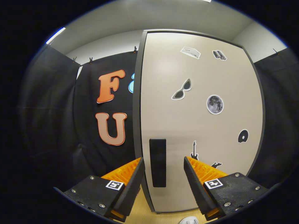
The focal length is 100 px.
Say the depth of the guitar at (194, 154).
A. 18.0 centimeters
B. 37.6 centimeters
A
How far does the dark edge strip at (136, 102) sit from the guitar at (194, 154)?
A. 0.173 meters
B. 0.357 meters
A
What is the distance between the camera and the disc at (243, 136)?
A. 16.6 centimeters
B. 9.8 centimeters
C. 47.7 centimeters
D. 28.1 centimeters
A
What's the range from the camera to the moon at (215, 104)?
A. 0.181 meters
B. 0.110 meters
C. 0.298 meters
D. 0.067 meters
A
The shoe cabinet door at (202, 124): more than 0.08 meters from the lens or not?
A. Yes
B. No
A
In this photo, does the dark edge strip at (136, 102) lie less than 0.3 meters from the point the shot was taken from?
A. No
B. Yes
B
